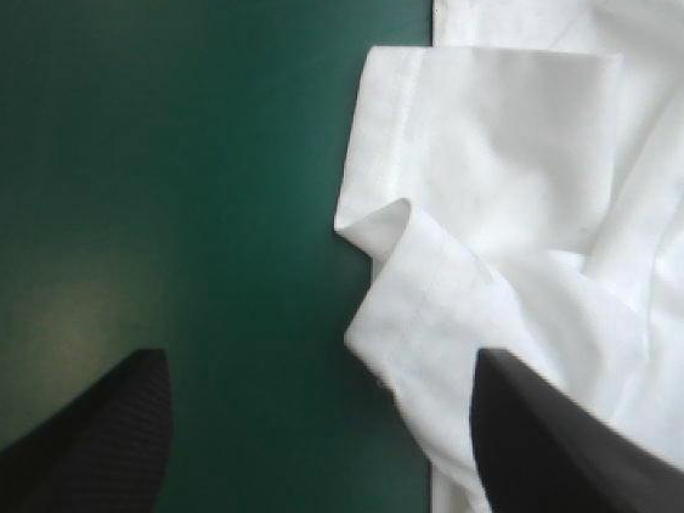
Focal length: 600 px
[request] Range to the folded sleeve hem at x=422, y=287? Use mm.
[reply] 204
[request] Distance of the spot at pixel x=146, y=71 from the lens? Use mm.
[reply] 230
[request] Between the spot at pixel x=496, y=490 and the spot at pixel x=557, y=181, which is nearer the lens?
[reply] spot at pixel x=496, y=490
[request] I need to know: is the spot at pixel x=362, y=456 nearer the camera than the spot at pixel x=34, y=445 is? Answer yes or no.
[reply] No
